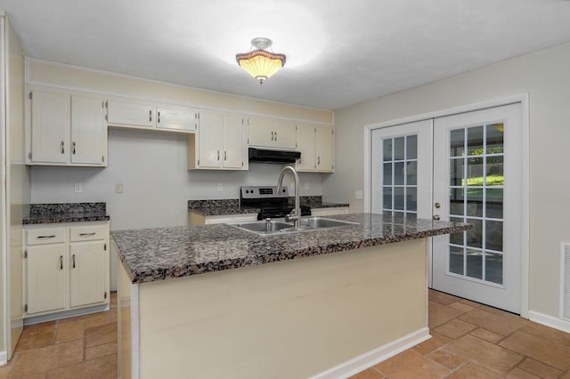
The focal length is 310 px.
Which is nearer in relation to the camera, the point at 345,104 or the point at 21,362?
the point at 21,362

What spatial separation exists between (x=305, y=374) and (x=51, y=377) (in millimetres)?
1621

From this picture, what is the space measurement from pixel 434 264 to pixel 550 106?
191 cm

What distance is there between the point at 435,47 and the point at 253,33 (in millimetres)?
1539

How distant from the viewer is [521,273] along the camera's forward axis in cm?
281

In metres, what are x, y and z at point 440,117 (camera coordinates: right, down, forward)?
(1.74, -0.80, 3.47)

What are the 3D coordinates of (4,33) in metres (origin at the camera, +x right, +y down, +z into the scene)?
(-1.90, -1.06, 2.11)

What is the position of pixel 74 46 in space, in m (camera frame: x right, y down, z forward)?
(-1.79, -1.22, 2.65)

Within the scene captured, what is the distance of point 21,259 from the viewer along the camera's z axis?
2559 mm

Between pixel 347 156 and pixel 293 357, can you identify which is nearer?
pixel 293 357

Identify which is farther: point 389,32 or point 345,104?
point 345,104

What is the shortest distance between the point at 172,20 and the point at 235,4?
1.74 ft

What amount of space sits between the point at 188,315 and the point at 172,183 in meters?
2.72

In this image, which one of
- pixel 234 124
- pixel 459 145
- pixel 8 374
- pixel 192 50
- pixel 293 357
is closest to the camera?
pixel 293 357

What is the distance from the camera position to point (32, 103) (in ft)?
9.32

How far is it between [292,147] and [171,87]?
175 centimetres

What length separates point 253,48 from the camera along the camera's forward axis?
261 cm

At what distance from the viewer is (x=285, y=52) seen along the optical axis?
2.72m

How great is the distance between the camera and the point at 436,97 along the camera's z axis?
3459 mm

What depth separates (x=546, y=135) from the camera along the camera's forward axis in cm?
263

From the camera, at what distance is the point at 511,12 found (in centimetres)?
209

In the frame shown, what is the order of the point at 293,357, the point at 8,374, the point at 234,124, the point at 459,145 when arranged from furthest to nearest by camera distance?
the point at 234,124 → the point at 459,145 → the point at 8,374 → the point at 293,357

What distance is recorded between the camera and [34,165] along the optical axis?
2928 mm
